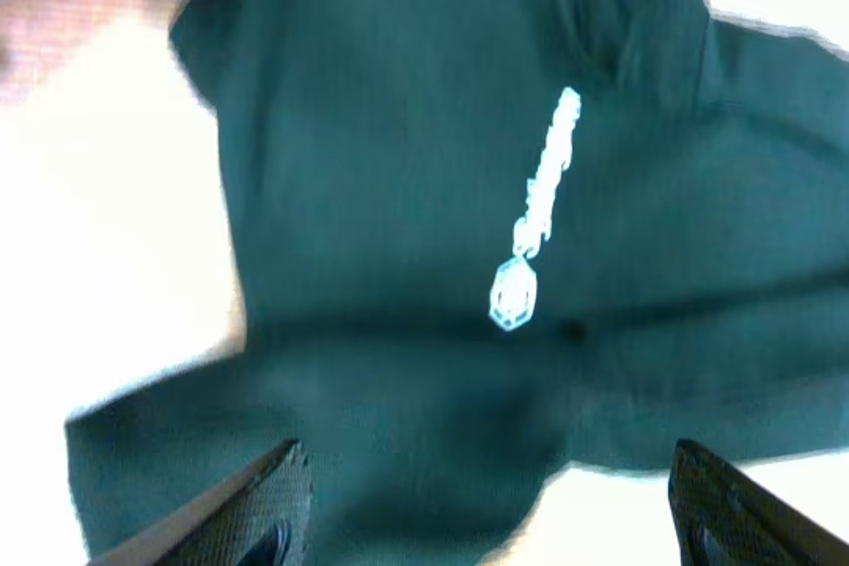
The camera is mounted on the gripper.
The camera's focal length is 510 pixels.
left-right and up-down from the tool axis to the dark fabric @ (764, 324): right 15.1 cm, then down 7.2 cm
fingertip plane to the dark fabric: 17.4 cm
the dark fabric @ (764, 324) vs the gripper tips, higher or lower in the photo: higher
